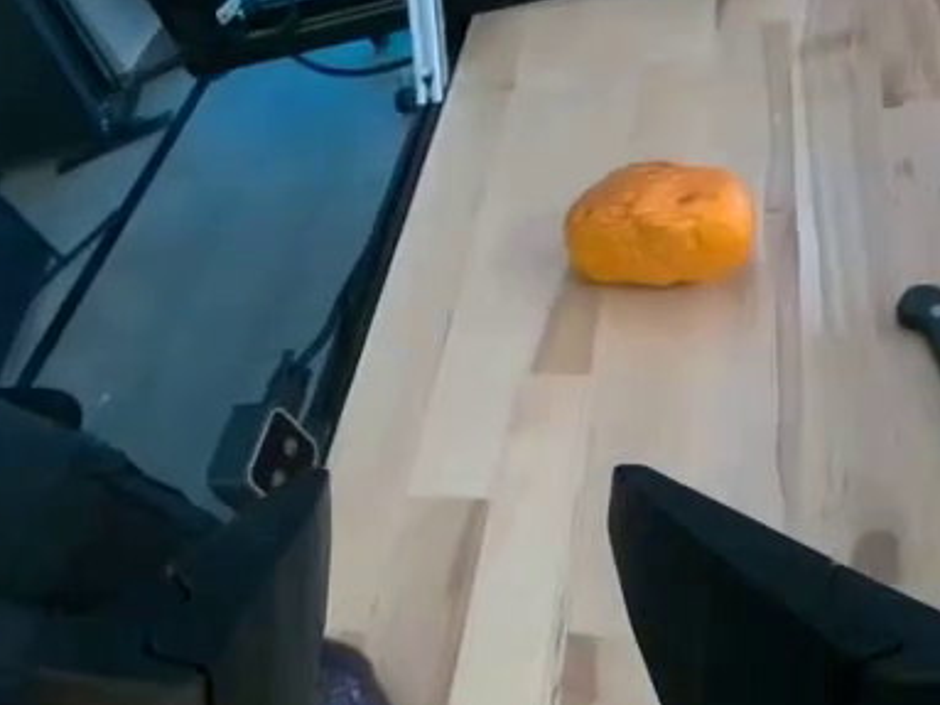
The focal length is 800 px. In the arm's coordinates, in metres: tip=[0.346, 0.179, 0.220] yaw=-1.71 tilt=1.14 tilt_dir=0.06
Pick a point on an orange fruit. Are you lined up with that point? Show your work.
Orange fruit: at (656, 224)
Going straight down, the gripper lands: below the picture
Error right in the picture ≈ 0.040 m
Error up in the picture ≈ 0.240 m
Picture right, in the arm's axes = (cos(yaw), sin(yaw)) = (cos(-1.71), sin(-1.71)) = (-0.139, -0.990)
Picture up, in the arm's axes = (-sin(yaw), cos(yaw)) = (0.990, -0.139)
Move = error right * picture right + error up * picture up = 0.040 * (-0.139, -0.990) + 0.240 * (0.990, -0.139) = (0.232, -0.073) m
Target = tip + move = (0.346, 0.179) + (0.232, -0.073) = (0.578, 0.106) m
Length of the move = sqrt(0.232^2 + (-0.073)^2) = 0.243 m
Lined up (within 0.02 m)? 0.243 >= 0.02, so no
